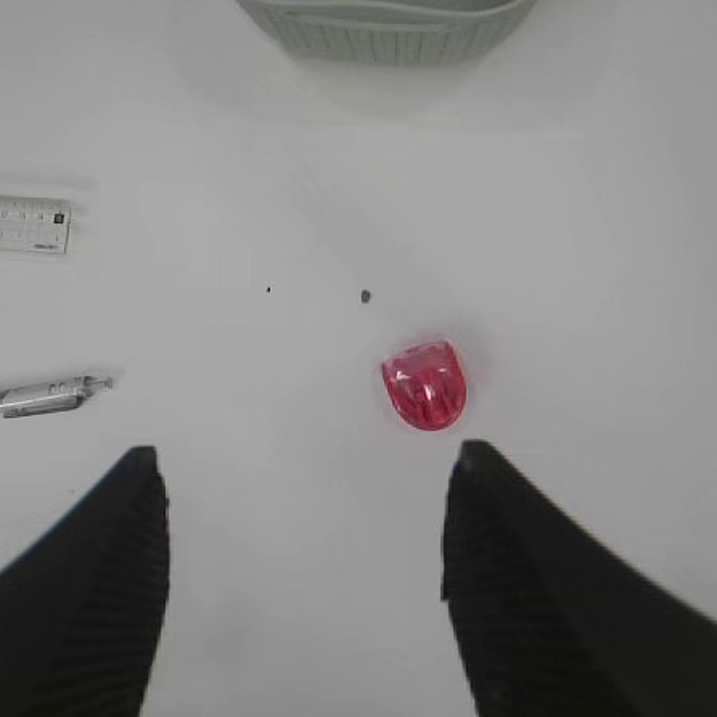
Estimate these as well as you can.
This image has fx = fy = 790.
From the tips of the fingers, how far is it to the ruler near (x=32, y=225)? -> 0.338 metres
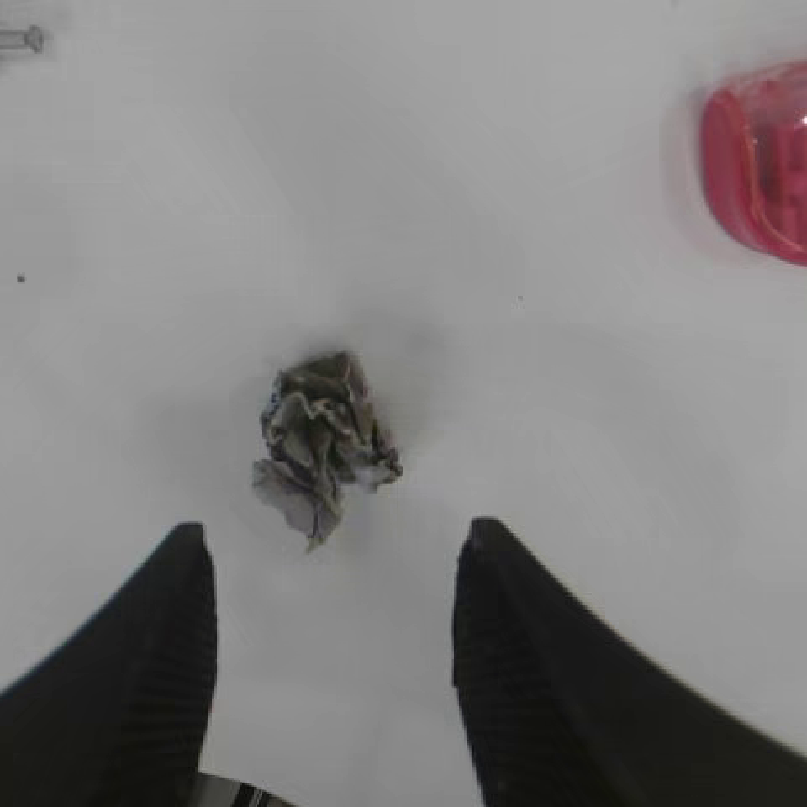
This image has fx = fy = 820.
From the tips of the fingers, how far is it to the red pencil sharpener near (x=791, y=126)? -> 0.123 metres
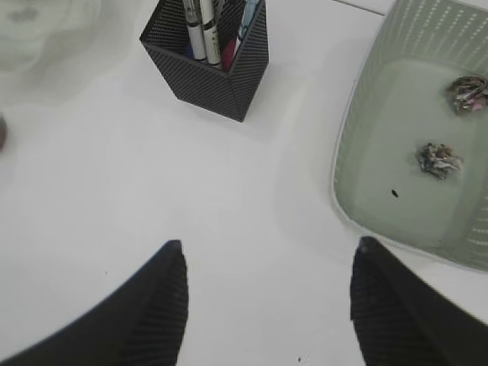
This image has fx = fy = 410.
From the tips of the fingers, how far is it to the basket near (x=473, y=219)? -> 0.297 metres
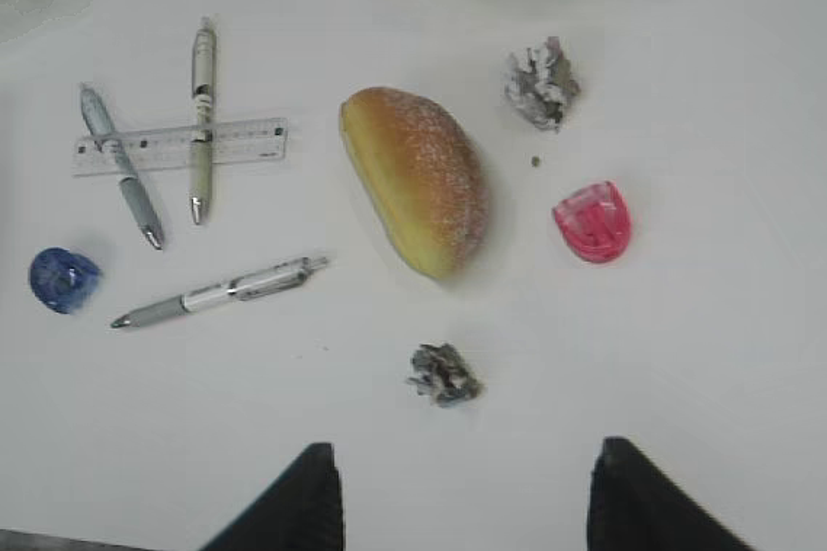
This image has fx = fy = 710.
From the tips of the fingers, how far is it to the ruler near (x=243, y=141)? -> 0.389 metres
